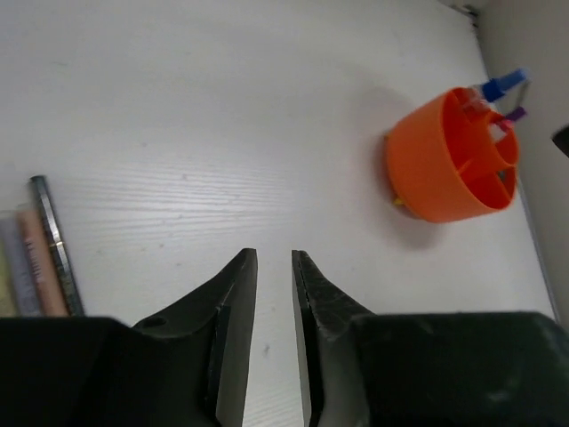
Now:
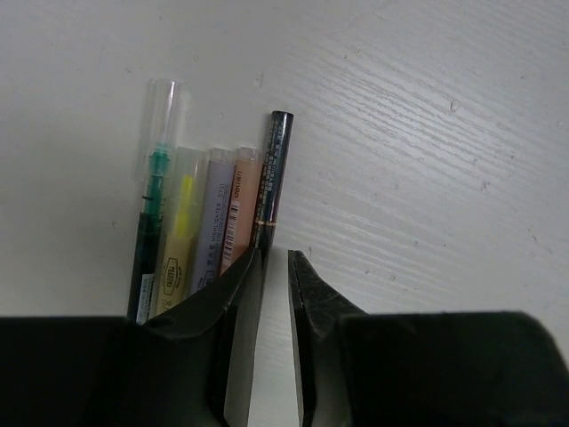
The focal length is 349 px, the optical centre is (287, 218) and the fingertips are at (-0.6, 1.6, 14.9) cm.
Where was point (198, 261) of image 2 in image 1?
[16, 287]
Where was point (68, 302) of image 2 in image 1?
out of view
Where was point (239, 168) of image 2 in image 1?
[21, 218]
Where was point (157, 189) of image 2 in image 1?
out of view
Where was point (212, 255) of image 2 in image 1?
[26, 279]
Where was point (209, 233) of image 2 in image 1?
[16, 266]
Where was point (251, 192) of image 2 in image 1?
[35, 229]
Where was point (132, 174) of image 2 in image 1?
out of view
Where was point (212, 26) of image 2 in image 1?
out of view
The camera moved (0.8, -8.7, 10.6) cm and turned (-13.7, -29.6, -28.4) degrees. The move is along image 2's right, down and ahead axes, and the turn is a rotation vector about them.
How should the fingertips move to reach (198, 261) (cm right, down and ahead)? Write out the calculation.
In image 1: (16, 287)
Lens distortion: small
Without the rotation = (16, 287) rotated by (13.7, 29.6, 28.4) degrees = (248, 127)
Shift in y = 127 - 261 = -134 px
Pixels from centre = 127 - 218 = -91 px
Depth = (focal length · move down - pixels from centre · move ahead) / shift = (349 · (-8.7) - (-91) · 10.6) / (-134) = (-3036.3 - (-964.6)) / (-134) = -2071.7 / (-134) = 15.5 cm
Right of the camera = (x - centre x) · depth / focal length = (198 - 287) · 15.5 / 349 = -4.0 cm
Down from the camera = (y - centre y) · depth / focal length = (261 - 218) · 15.5 / 349 = 1.9 cm
Offset = (right, down, depth) - fingertips = (-4.0, 1.9, 15.5) - (-0.6, 1.6, 14.9) = (-3.4, 0.3, 0.6) cm
If I closed now, would that point be between the fingertips? maybe
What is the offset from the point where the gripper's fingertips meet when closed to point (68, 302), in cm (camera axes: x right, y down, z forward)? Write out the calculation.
In image 1: out of view, so can't triangulate
Estimated depth ≈ 16.2 cm
Right of the camera = (x - centre x) · depth / focal length = (68 - 287) · 16.2 / 349 = -10.2 cm
Down from the camera = (y - centre y) · depth / focal length = (302 - 218) · 16.2 / 349 = 3.9 cm
Offset = (right, down, depth) - fingertips = (-10.2, 3.9, 16.2) - (-0.6, 1.6, 14.9) = (-9.6, 2.3, 1.3) cm
If I closed now, would that point be between the fingertips? no
